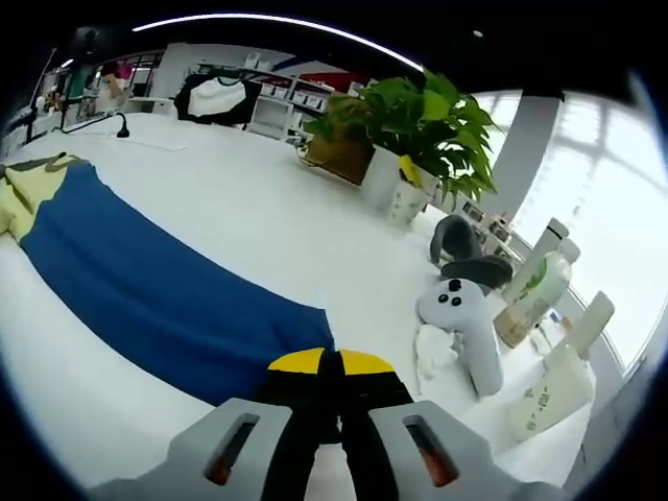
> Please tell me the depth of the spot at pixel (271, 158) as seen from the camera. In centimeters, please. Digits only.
51.9
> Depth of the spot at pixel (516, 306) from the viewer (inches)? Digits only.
8.7
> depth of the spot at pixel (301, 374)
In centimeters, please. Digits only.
8.0
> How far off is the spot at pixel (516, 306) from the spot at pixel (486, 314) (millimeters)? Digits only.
137
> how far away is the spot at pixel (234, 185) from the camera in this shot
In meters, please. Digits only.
0.285
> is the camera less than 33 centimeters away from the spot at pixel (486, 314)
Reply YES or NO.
YES
